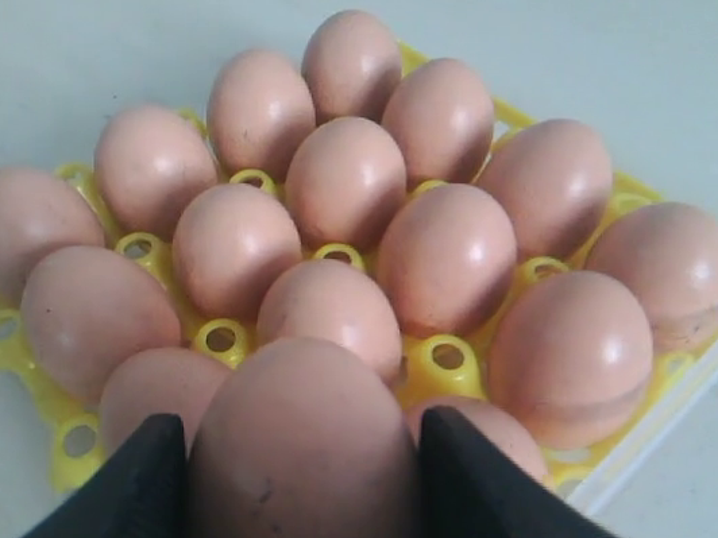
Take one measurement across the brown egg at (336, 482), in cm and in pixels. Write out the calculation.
True size ≈ 3.5 cm
Edge pixels: (189, 482), (417, 482)
Size in pixels = 417 − 189 = 228 px
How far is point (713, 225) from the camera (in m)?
0.195
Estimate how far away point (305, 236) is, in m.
0.233
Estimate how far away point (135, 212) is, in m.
0.229
